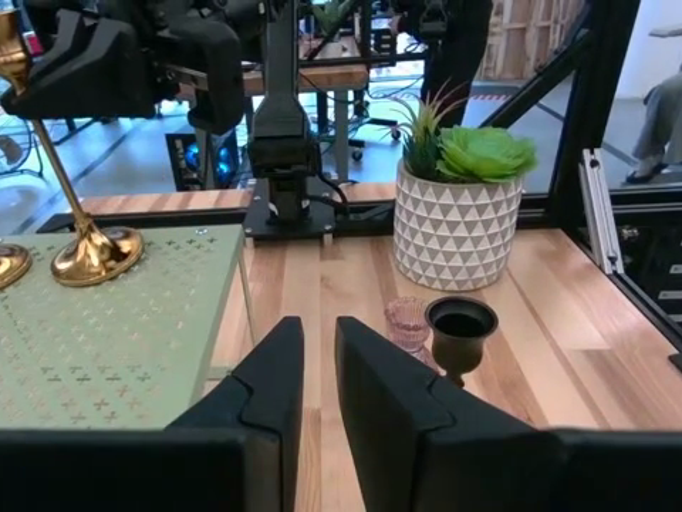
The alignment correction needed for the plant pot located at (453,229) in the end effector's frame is 17 centimetres right and 8 centimetres down.
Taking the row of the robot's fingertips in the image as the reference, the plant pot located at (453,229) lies above it.
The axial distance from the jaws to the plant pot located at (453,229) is 36 centimetres.
